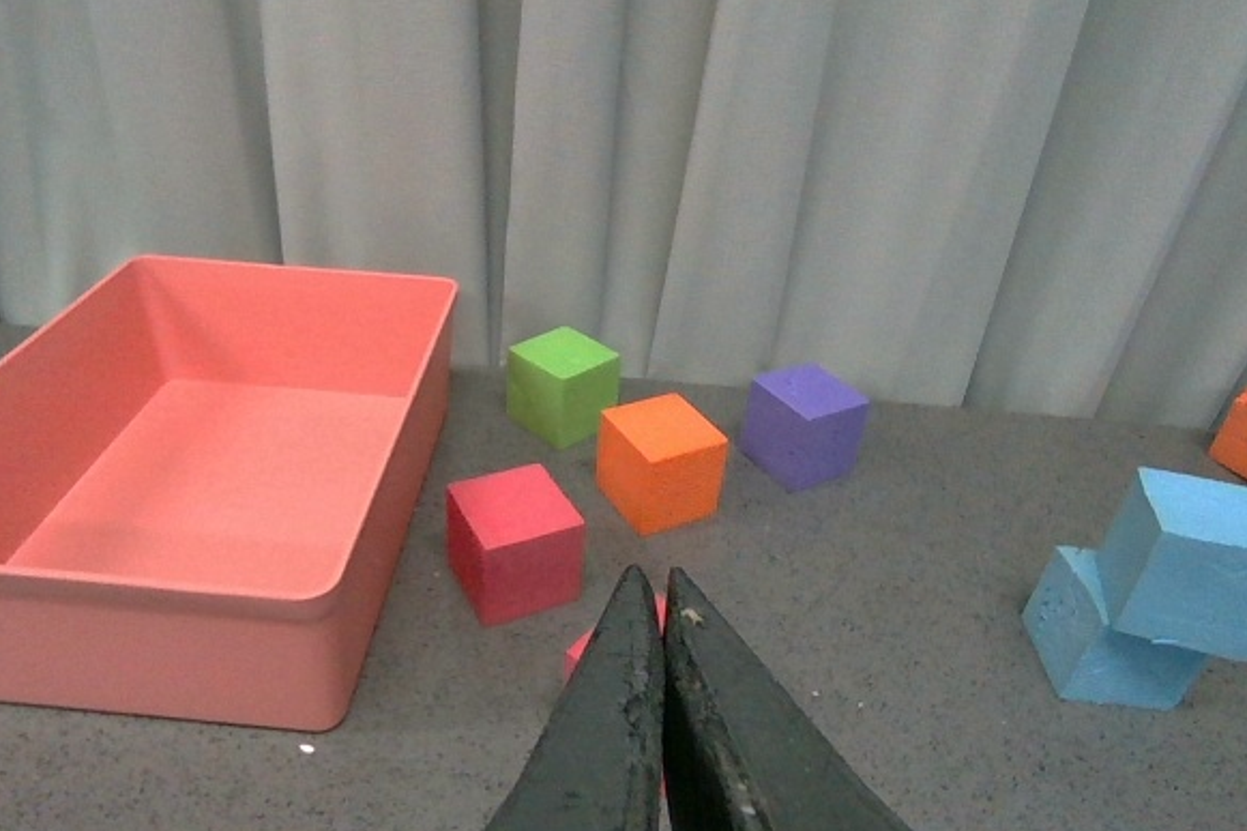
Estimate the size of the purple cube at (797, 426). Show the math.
Actual span ≈ 8.2 cm
Opposite edges: (744, 415), (860, 439)
Apparent span = √((860 - 744)² + (439 - 415)²) = 118 px
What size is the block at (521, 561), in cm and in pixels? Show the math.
Actual span ≈ 8.1 cm
Opposite edges: (499, 473), (534, 613)
Apparent span = √((534 - 499)² + (613 - 473)²) = 144 px
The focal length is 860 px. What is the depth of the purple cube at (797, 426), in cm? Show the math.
Depth = focal length · actual span / apparent span = 860 · 8.2 / 118 = 59.8 cm
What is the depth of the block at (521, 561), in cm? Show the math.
Depth = focal length · actual span / apparent span = 860 · 8.1 / 144 = 48.4 cm
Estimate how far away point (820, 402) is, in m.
0.591
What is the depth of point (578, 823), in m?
0.062
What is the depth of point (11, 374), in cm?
49.1
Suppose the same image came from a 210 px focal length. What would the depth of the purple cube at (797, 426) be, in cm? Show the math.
Depth = focal length · actual span / apparent span = 210 · 8.2 / 118 = 14.6 cm
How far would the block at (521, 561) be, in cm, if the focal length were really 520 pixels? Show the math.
Depth = focal length · actual span / apparent span = 520 · 8.1 / 144 = 29.2 cm
